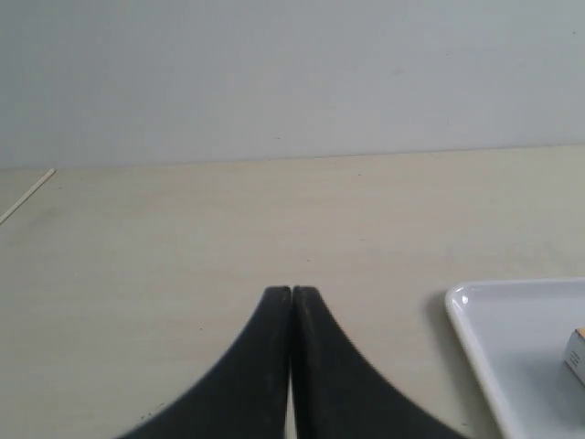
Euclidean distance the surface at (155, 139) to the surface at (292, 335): 65 centimetres
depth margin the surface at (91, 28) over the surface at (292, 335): 51 centimetres
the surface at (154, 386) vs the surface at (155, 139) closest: the surface at (154, 386)
